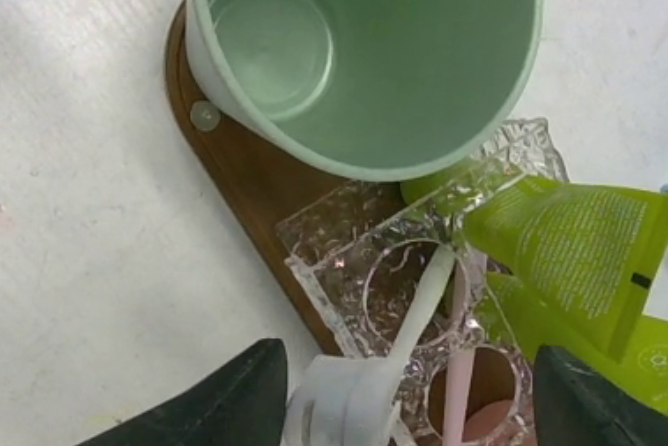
Align with the mint-green cup: left or right? -> left
Along the gripper's forward direction, how far do the fingertips have left to the mint-green cup? Answer in meters. Just the number. -> 0.154
